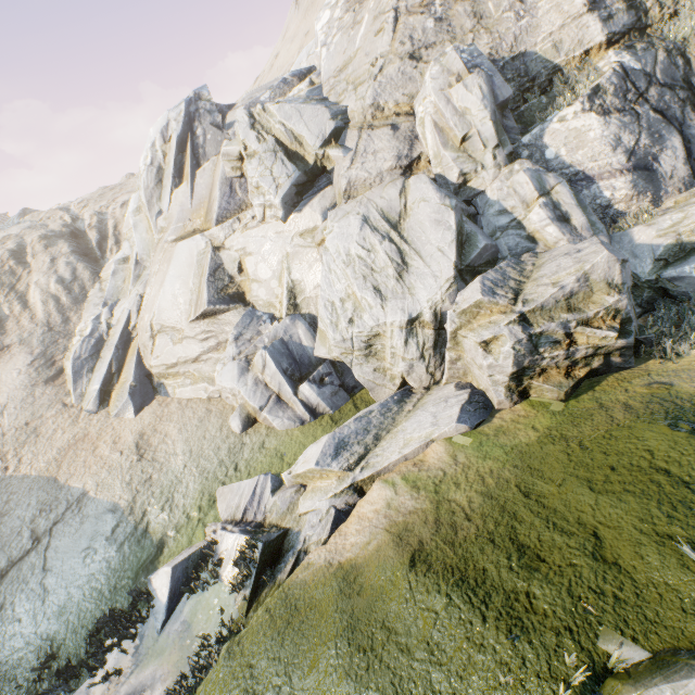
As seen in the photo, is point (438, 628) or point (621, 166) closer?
point (438, 628)

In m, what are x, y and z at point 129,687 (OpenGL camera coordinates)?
(-4.06, -6.35, -6.48)

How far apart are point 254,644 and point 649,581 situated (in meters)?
5.40

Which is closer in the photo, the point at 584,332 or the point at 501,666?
the point at 501,666

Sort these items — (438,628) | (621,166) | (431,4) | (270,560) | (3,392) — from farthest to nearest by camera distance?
(3,392)
(431,4)
(621,166)
(270,560)
(438,628)

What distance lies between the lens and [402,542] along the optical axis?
5.77 metres

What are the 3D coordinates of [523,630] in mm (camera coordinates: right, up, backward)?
(1928, -3091, -3797)

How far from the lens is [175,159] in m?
17.8

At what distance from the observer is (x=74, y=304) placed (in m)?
21.1

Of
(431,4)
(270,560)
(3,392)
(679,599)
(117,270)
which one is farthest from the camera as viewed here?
(117,270)

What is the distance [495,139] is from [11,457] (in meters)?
20.6

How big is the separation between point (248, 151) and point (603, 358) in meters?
14.3

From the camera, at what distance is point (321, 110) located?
13078mm

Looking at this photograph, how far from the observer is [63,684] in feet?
22.7

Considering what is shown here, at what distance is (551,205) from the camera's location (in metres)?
8.98

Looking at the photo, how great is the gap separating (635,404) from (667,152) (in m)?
7.24

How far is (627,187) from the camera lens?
29.0 ft

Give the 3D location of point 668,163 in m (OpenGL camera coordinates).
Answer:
(8.08, 4.63, -8.75)

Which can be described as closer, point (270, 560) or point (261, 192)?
point (270, 560)

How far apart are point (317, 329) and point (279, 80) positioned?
13688 mm

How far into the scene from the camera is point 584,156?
9391 millimetres

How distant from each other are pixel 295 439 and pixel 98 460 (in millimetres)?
7957

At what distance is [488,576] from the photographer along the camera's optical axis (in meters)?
4.54
